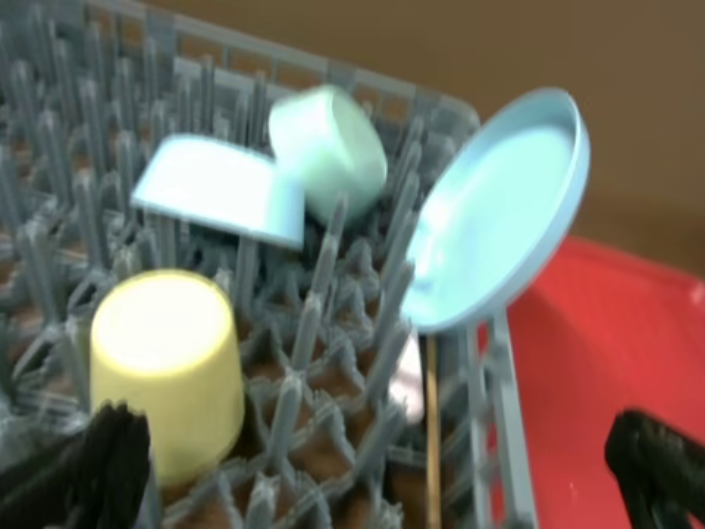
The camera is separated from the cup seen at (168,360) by 19.5 cm.
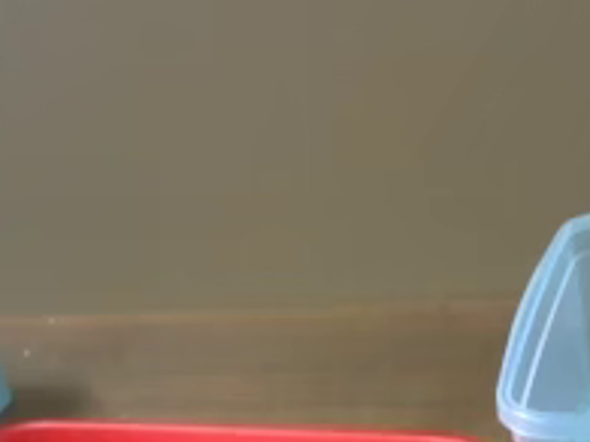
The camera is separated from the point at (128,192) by 68.3 cm.
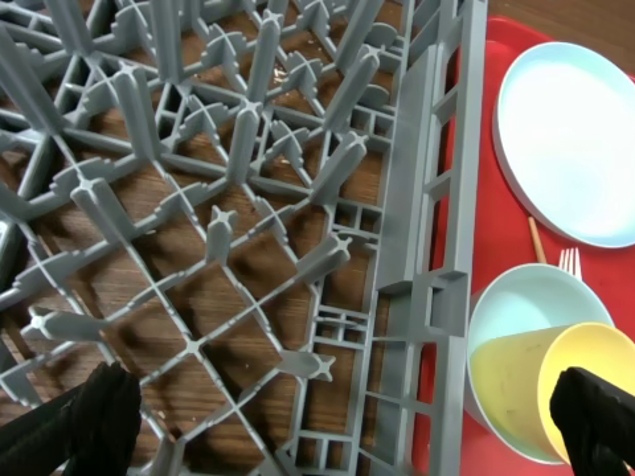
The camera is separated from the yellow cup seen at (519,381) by 21.1 cm.
